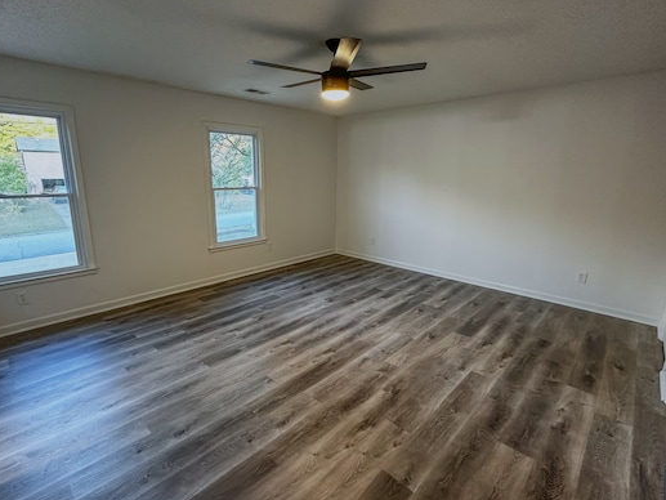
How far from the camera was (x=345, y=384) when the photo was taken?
257 cm

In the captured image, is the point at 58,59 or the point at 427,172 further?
the point at 427,172

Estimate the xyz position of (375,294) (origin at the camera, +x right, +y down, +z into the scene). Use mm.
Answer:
(537, 572, 4417)

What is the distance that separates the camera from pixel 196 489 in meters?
1.69

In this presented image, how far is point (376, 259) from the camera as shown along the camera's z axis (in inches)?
235

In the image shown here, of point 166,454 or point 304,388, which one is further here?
point 304,388

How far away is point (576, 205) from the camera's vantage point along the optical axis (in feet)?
13.1

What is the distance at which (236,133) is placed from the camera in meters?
4.66

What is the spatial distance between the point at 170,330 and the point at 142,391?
3.16ft

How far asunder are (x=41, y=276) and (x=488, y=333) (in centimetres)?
449

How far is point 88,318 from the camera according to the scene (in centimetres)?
349

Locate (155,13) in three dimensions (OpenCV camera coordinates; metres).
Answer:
(-1.15, -1.53, 2.10)

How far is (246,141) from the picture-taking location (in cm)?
484

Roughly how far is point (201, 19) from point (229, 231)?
3013 mm

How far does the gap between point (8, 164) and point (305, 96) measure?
10.6 ft

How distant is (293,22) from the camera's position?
2.26 meters

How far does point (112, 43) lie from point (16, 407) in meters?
2.74

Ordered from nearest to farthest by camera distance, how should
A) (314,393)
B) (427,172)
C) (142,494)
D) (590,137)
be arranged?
(142,494) → (314,393) → (590,137) → (427,172)

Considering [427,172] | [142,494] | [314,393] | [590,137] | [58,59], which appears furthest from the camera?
[427,172]

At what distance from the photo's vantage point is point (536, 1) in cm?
202

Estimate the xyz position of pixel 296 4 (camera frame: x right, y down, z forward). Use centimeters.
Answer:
(-22, -150, 203)

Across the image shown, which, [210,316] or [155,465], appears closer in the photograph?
[155,465]

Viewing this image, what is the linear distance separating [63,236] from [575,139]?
561 cm
